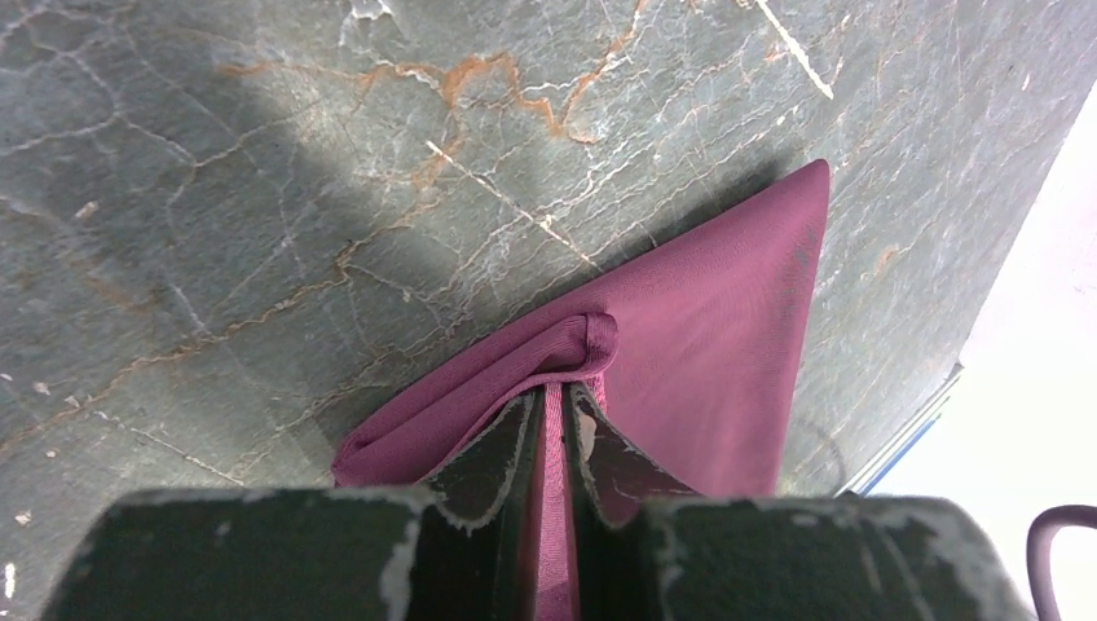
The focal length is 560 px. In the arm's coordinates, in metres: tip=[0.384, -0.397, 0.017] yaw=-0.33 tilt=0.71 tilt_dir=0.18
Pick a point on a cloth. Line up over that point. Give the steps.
Cloth: pixel (683, 326)
Spot straight below the gripper: (537, 371)
Offset right in the picture ~ 0.056 m
Offset up in the picture ~ -0.007 m (measured in the arm's xy plane; from this camera angle, the point appears above the landing spot)
Picture right, in the arm's axes = (cos(yaw), sin(yaw)) = (cos(-0.33), sin(-0.33)) = (0.946, -0.324)
Picture up, in the arm's axes = (-sin(yaw), cos(yaw)) = (0.324, 0.946)
Move = offset right * picture right + offset up * picture up = 0.056 * (0.946, -0.324) + (-0.007) * (0.324, 0.946) = (0.051, -0.025) m
Target = tip + move = (0.384, -0.397) + (0.051, -0.025) = (0.435, -0.422) m
Length of the move = sqrt(0.051**2 + (-0.025)**2) = 0.057 m
Lined up before the move (within 0.02 m)? 0.057 >= 0.02, so no
